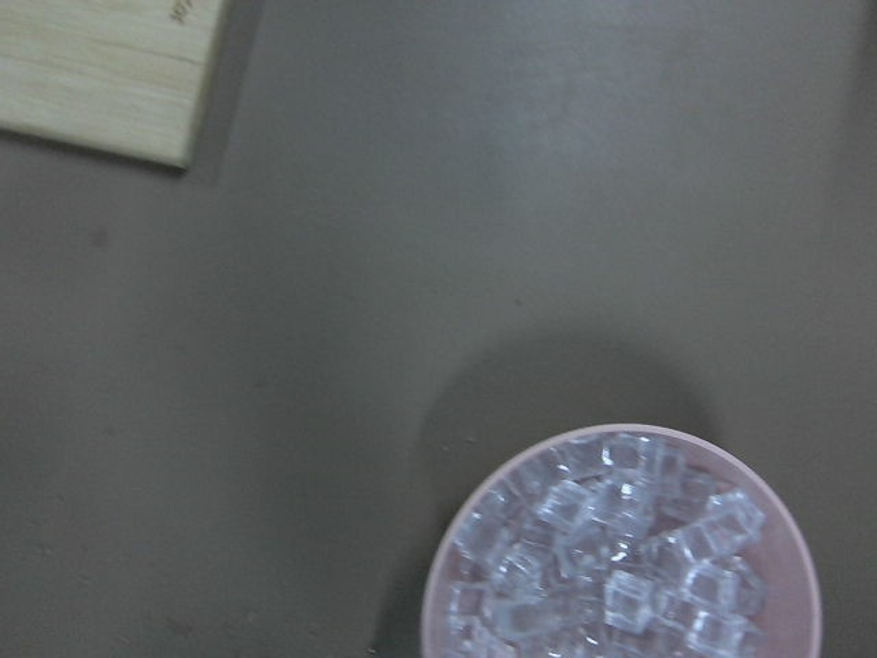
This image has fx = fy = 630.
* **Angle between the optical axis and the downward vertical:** 3°
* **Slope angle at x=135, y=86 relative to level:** 0°
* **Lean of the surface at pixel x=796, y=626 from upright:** 14°
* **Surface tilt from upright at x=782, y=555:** 19°
